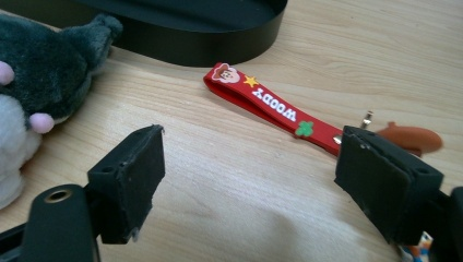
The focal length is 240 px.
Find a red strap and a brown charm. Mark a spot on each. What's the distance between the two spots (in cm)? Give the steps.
Red strap: at (270, 107), depth ≈ 15.4 cm
Brown charm: at (412, 137), depth ≈ 11.1 cm
Gap in the image plane ≈ 6.3 cm
Depth gap = 15.4 - 11.1 = 4.3 cm
Straight-line distance = sqrt(gap in the image plane^2 + depth gap^2) = sqrt(6.3^2 + 4.3^2) = 7.6 cm
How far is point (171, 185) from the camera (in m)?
0.125
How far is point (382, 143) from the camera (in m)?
0.078
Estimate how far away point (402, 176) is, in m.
0.064
